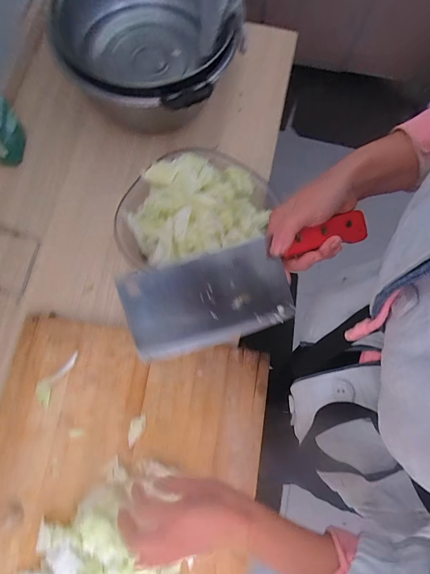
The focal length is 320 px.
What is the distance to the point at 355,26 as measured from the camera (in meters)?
1.330

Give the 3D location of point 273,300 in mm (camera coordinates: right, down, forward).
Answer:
(59, 17, 333)

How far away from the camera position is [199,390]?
17.13 inches

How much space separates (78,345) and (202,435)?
219 millimetres

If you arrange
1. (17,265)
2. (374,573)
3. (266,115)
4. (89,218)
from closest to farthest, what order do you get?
(374,573) → (17,265) → (89,218) → (266,115)

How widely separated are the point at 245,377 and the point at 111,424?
200mm

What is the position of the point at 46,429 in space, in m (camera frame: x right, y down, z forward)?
(-0.231, 0.196, 0.400)

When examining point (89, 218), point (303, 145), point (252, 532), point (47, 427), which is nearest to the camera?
point (252, 532)

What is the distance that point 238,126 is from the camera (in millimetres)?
648

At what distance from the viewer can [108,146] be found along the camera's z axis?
60.1 cm

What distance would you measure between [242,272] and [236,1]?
45.7 centimetres

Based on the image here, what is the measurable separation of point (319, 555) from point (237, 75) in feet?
2.401

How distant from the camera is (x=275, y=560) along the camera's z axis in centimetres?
24.9

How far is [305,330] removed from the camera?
1.417ft

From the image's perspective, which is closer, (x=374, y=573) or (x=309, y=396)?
(x=374, y=573)

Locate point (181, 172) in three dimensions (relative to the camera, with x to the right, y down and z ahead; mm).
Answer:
(-47, -149, 456)

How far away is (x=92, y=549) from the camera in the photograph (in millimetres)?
326

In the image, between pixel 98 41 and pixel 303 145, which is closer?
pixel 98 41

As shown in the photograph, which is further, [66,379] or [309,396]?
[66,379]

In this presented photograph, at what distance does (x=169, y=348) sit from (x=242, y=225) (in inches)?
8.97

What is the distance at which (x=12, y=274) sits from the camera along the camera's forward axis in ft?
1.598

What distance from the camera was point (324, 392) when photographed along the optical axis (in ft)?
1.155

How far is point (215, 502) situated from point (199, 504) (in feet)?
0.052
